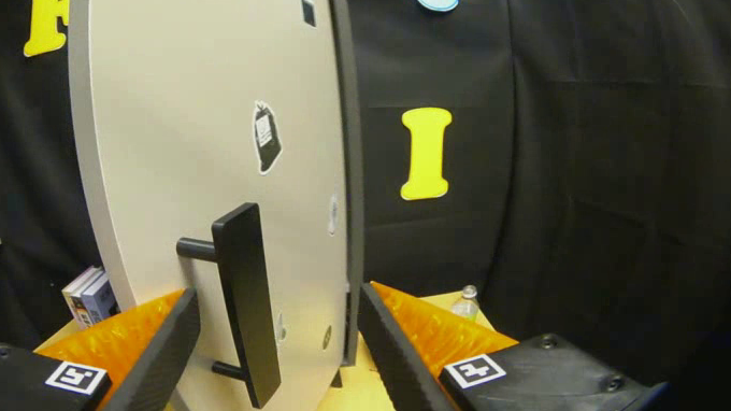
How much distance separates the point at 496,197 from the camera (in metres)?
1.212

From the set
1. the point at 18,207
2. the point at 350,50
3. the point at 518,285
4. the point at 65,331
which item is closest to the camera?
the point at 350,50

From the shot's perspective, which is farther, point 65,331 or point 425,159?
point 425,159

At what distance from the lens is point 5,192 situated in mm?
701

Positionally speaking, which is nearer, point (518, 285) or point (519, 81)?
point (519, 81)

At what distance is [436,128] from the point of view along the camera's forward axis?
1.073m

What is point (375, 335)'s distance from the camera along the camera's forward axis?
0.137 metres

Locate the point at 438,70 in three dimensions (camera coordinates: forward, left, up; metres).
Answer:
(1.008, -0.245, 0.460)

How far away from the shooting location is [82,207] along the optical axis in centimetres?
83.0

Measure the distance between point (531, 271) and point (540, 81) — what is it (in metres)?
0.721

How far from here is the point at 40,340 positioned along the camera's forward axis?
806 mm

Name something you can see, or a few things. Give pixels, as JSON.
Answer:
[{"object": "door", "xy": [201, 100]}]

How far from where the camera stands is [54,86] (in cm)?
68.0

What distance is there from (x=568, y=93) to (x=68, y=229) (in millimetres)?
1640

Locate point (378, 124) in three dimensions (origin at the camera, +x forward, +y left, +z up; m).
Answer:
(1.026, -0.045, 0.272)

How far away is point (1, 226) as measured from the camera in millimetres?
703

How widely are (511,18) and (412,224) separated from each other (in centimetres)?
87.9

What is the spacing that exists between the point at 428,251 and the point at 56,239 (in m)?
1.272
